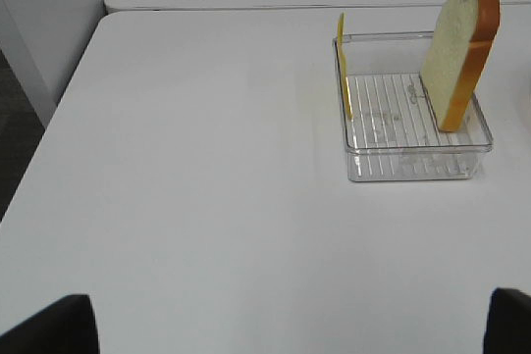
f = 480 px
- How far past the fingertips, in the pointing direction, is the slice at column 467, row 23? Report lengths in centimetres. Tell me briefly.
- Still 37.2 centimeters.
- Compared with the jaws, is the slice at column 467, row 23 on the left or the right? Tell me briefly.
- Right, as far as I can tell.
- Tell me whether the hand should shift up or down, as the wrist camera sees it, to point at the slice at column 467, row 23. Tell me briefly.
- Up, as the camera sees it.
